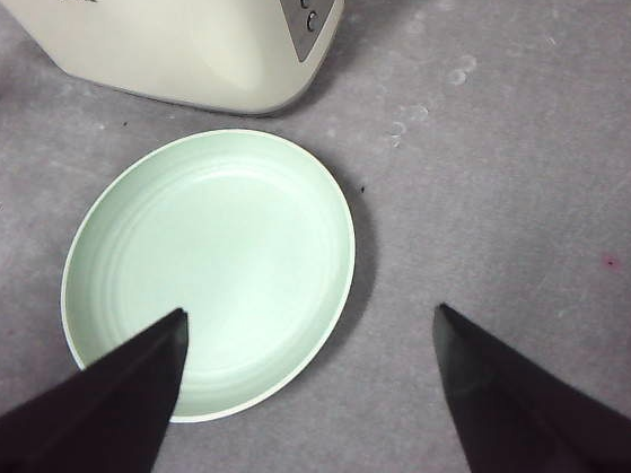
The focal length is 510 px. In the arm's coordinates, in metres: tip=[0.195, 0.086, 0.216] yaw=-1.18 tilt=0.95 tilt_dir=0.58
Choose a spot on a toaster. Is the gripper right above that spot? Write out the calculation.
Toaster: at (215, 20)
Spot straight below the gripper: (395, 434)
Offset right in the picture: about -0.079 m
Offset up in the picture: about 0.216 m
Picture right, in the arm's axes = (cos(yaw), sin(yaw)) = (cos(-1.18), sin(-1.18)) = (0.381, -0.925)
Picture up, in the arm's axes = (-sin(yaw), cos(yaw)) = (0.925, 0.381)
Move = offset right * picture right + offset up * picture up = -0.079 * (0.381, -0.925) + 0.216 * (0.925, 0.381) = (0.170, 0.155) m
Target = tip + move = (0.195, 0.086) + (0.170, 0.155) = (0.365, 0.241) m
Distance to move = sqrt(0.170^2 + 0.155^2) = 0.230 m
Lined up (within 0.02 m)? 0.230 >= 0.02, so no
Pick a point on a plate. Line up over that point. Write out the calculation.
Plate: at (227, 227)
Spot straight below the gripper: (395, 434)
Offset right in the picture: about -0.108 m
Offset up in the picture: about 0.136 m
Picture right, in the arm's axes = (cos(yaw), sin(yaw)) = (cos(-1.18), sin(-1.18)) = (0.381, -0.925)
Picture up, in the arm's axes = (-sin(yaw), cos(yaw)) = (0.925, 0.381)
Move = offset right * picture right + offset up * picture up = -0.108 * (0.381, -0.925) + 0.136 * (0.925, 0.381) = (0.085, 0.152) m
Target = tip + move = (0.195, 0.086) + (0.085, 0.152) = (0.280, 0.238) m
Distance to move = sqrt(0.085^2 + 0.152^2) = 0.174 m
Lined up already (within 0.02 m)? 0.174 >= 0.02, so no
